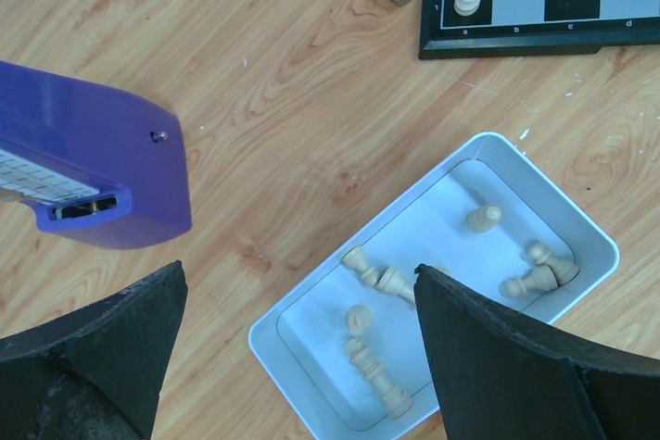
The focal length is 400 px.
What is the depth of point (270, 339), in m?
0.27
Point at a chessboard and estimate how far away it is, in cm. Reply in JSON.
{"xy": [500, 28], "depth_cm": 26.5}
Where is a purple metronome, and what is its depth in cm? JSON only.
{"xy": [63, 145], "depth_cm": 22.4}
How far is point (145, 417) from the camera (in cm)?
11.1
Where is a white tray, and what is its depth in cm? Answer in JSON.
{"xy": [418, 232], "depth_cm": 27.7}
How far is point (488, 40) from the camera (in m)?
0.27
